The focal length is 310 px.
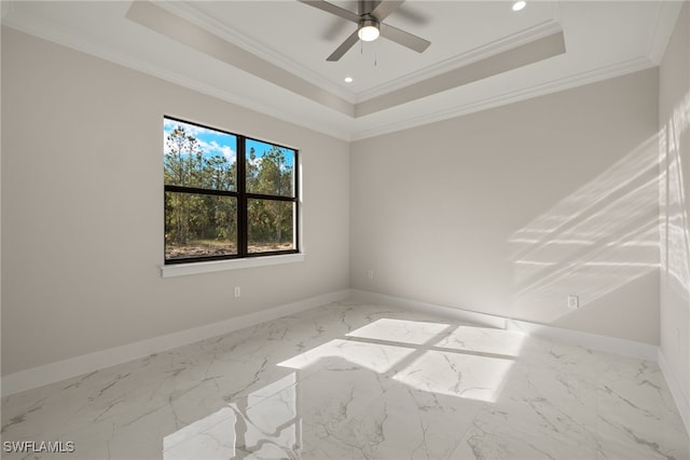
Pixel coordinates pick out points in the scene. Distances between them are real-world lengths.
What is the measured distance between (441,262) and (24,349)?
13.0 feet

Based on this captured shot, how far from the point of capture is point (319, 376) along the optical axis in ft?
7.89

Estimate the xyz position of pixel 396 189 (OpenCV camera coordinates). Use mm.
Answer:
(729, -576, 4363)

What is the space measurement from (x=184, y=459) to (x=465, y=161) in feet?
12.2

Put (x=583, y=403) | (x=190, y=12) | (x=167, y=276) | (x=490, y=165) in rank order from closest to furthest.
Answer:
(x=583, y=403) → (x=190, y=12) → (x=167, y=276) → (x=490, y=165)

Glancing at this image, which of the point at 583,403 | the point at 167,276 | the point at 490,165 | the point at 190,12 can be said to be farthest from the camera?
the point at 490,165

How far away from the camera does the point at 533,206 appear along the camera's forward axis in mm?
3240

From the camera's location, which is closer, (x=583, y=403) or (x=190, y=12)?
(x=583, y=403)

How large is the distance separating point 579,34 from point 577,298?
7.56ft

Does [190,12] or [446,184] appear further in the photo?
[446,184]

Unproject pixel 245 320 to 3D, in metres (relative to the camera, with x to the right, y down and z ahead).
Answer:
(-1.14, 1.03, 3.50)

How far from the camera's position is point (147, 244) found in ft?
9.11

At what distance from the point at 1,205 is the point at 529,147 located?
4521 mm

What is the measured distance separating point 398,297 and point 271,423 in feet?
9.16

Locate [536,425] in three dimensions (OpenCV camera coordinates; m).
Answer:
(1.13, 1.16, 1.82)

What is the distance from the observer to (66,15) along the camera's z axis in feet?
7.07

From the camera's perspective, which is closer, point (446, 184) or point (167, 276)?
point (167, 276)

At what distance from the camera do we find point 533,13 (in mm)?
2455

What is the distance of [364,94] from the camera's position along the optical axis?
3900mm

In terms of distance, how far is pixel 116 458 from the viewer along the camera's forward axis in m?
1.56

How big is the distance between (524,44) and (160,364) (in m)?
4.24

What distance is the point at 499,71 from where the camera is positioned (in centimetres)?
289

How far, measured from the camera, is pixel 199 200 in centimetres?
321
